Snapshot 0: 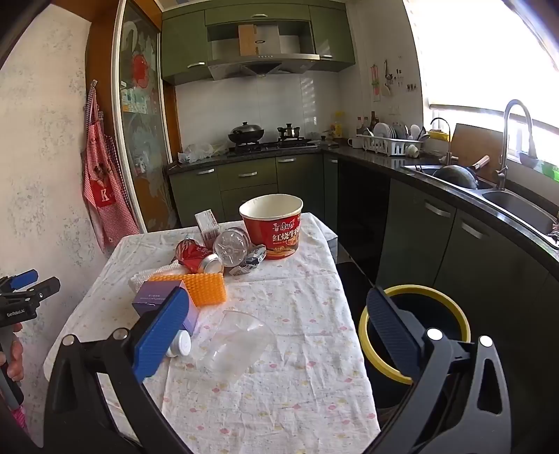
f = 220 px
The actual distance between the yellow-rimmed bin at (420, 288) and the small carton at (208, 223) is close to 18.2 inches.
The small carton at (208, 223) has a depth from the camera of 15.8 inches.
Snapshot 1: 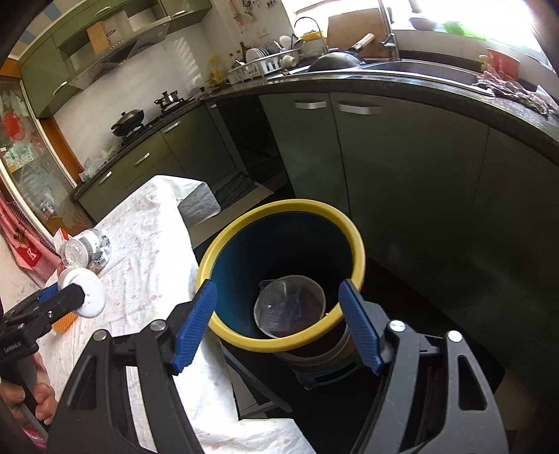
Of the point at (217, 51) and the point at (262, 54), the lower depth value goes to the point at (262, 54).
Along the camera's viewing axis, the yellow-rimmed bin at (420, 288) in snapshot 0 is 14.8 inches out.
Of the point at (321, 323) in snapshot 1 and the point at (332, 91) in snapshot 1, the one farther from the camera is the point at (332, 91) in snapshot 1.
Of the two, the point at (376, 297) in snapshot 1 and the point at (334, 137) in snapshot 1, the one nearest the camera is the point at (334, 137) in snapshot 1.
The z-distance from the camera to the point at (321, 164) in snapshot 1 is 28.8 inches.
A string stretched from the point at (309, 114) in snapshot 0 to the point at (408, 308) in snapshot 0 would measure 82.0 inches.
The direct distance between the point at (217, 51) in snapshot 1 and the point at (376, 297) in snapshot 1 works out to 89.8 inches.
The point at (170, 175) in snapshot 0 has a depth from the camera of 60.0 inches.
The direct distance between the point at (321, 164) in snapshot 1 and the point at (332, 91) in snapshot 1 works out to 12.0 inches.
